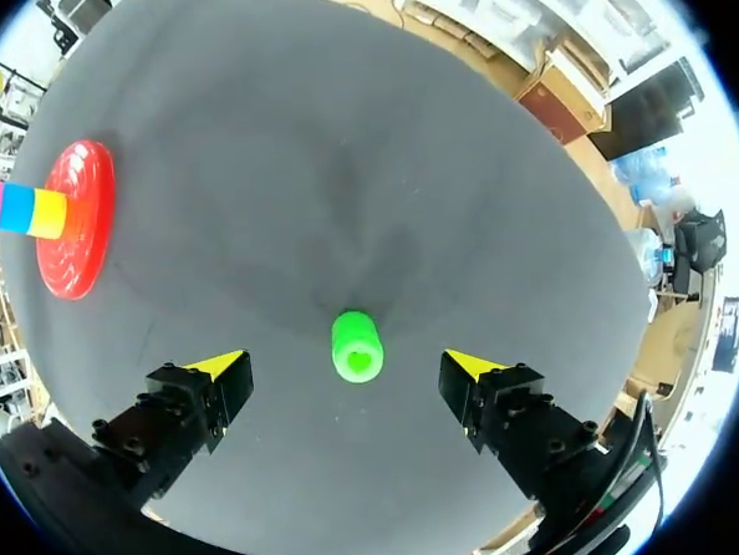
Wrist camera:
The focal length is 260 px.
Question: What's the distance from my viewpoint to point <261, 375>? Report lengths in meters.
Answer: Estimated at 0.166 meters.

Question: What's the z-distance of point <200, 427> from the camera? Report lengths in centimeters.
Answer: Maybe 5.7 centimeters.

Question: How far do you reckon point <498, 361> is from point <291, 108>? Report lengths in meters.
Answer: About 0.246 meters.

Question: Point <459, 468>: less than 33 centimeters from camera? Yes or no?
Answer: yes

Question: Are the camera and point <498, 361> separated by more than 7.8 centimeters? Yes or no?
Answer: yes

